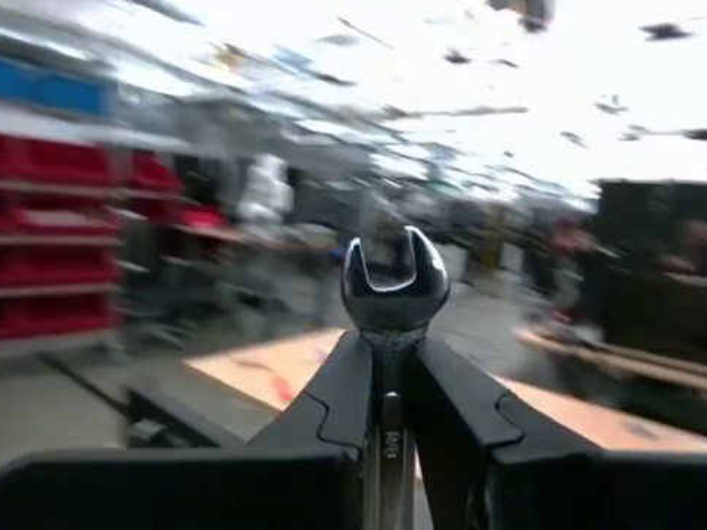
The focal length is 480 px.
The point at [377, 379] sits 0.09 m from the camera.
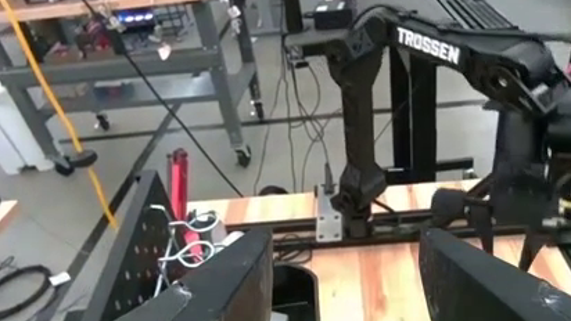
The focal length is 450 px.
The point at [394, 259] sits 0.86 m from the camera.
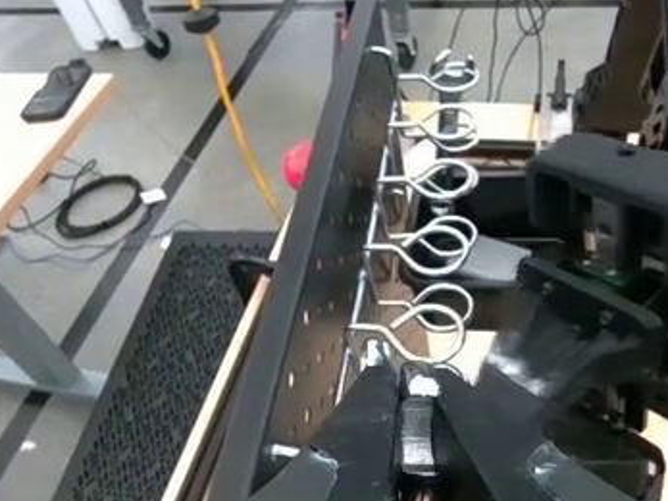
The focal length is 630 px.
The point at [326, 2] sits 3.16 m from the camera.
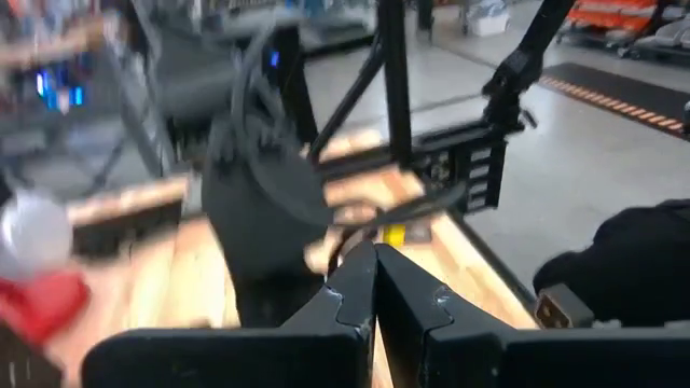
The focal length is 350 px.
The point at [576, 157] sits 1.98 m from the camera.
